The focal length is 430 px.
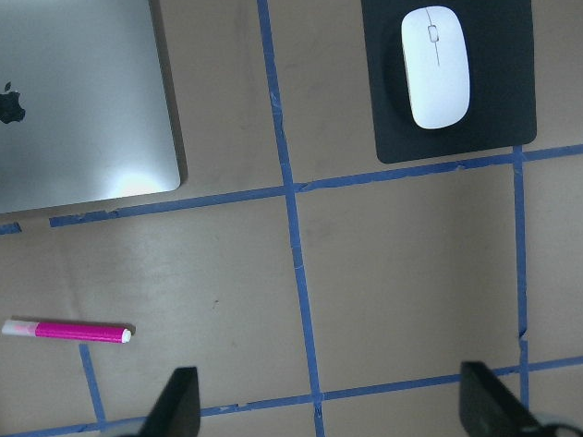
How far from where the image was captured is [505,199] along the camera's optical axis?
448 mm

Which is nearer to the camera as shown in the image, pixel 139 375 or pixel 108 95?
pixel 108 95

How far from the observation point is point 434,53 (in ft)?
1.303

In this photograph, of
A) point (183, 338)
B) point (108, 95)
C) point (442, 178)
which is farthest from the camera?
point (183, 338)

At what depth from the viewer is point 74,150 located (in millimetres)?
425

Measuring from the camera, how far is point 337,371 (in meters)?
0.483

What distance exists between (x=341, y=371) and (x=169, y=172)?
0.941ft

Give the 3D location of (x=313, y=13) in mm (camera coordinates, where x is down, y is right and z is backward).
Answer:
(-197, 21, -412)

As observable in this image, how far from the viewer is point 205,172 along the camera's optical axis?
439mm

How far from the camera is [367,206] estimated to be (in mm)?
448

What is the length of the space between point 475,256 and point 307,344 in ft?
0.675

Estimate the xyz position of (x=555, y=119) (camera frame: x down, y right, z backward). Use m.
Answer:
(-0.101, 0.269, -0.434)

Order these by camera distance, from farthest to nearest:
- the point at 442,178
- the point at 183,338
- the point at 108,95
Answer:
1. the point at 183,338
2. the point at 442,178
3. the point at 108,95

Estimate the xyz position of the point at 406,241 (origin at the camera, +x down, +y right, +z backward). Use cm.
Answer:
(2.5, 12.2, -45.6)

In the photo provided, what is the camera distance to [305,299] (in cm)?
46.6

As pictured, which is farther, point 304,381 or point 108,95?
point 304,381

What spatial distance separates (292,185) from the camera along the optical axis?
1.452ft

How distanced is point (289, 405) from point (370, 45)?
0.396 metres

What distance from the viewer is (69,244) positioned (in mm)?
452

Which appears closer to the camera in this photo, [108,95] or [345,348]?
[108,95]

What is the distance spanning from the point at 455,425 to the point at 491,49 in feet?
1.362

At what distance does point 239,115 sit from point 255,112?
0.016 meters
